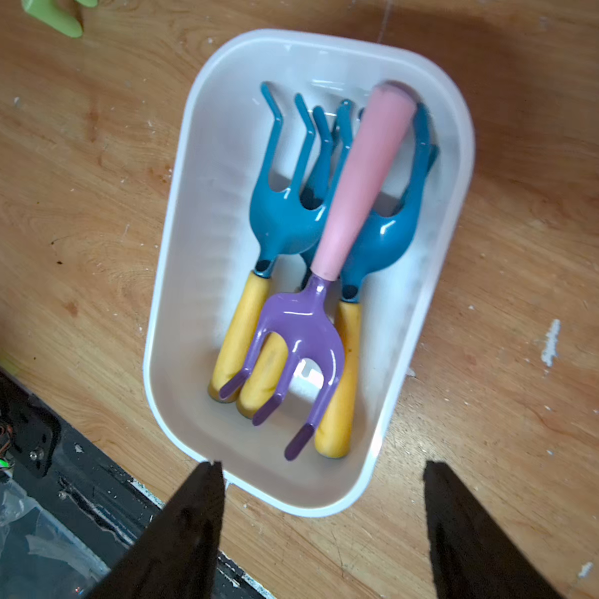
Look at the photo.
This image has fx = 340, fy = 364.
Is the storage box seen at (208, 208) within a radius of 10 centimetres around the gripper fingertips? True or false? false
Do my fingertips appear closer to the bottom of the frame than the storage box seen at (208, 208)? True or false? true
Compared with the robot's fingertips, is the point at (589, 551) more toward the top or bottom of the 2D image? bottom
